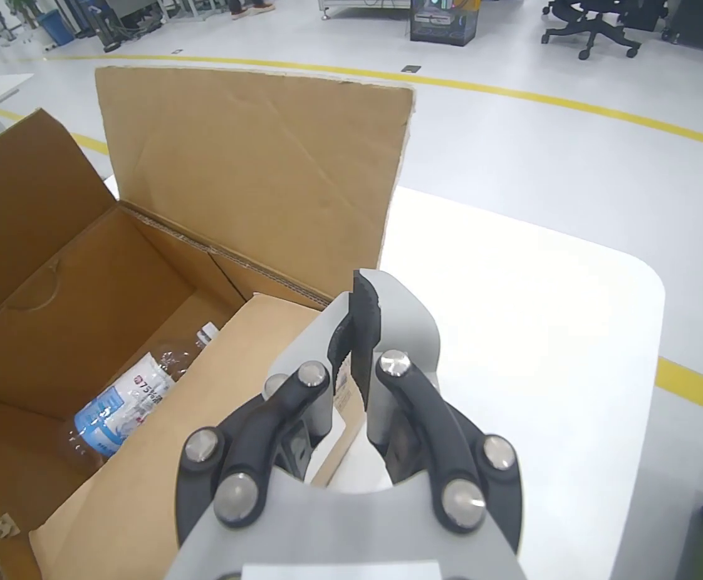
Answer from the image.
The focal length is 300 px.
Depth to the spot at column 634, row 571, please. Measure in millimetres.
Approx. 617 millimetres.
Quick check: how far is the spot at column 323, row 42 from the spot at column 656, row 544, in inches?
Approx. 143.0 inches.
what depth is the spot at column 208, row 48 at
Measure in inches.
Approx. 119.3 inches.
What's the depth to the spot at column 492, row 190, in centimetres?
Approx. 135.8 centimetres.
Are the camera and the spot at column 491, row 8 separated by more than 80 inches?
Yes.
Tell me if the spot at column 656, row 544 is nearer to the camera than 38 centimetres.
No.
